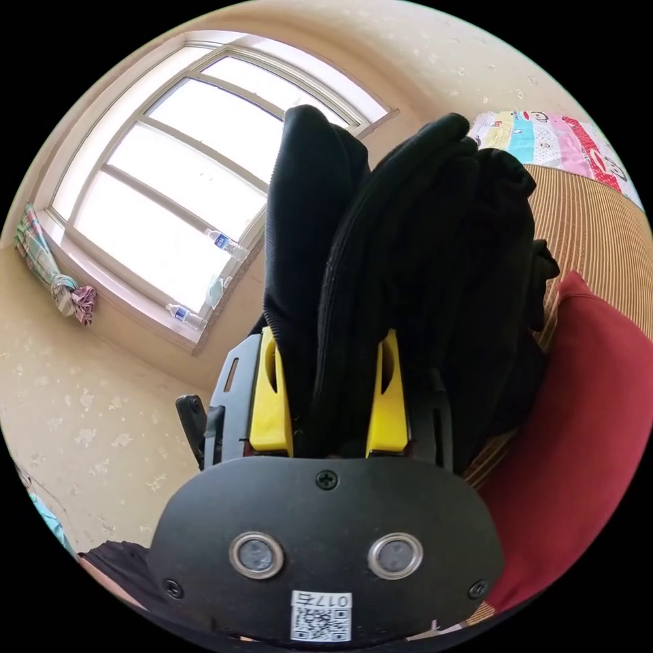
Tell me the distance from the viewpoint to point (170, 222). A rough figure will do. Say it as you would aloud.
Eight hundred forty-four millimetres
